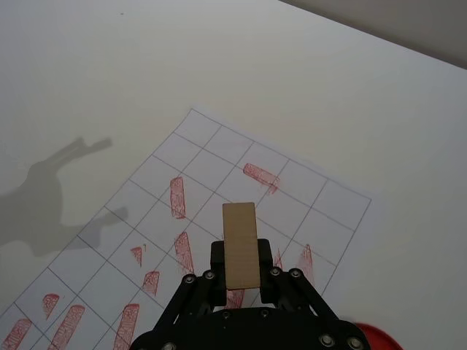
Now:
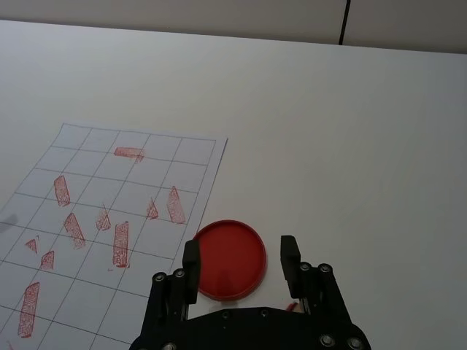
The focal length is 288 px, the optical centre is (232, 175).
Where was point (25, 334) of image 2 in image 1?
out of view
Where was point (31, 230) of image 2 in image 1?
[138, 234]
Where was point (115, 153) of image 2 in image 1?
[244, 170]
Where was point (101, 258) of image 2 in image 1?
hidden
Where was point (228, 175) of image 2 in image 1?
[380, 256]
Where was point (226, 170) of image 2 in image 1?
[378, 248]
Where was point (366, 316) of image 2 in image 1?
out of view
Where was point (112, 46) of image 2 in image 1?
[263, 19]
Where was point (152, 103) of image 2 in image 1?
[299, 117]
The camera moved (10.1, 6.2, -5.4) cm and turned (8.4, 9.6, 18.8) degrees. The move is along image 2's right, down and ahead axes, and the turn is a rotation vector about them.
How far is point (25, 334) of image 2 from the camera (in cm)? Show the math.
Same point in image 1: out of view, so can't triangulate
Depth by eye ≈ 22.2 cm
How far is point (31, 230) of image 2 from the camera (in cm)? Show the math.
Same point in image 1: (138, 234)
Lens distortion: small
Without the rotation = (138, 234) rotated by (-8.4, -9.6, -18.8) degrees = (110, 324)
Disparity in y = 324 − 230 = 94 px
Pixels from centre = 324 − 175 = 149 px
Depth = (focal length × move down − pixels from centre × move ahead) ÷ disparity = (288 × 6.2 − 149 × (-5.4)) ÷ 94 = (1785.6 − (-804.6)) ÷ 94 = 2590.2 ÷ 94 = 27.6 cm
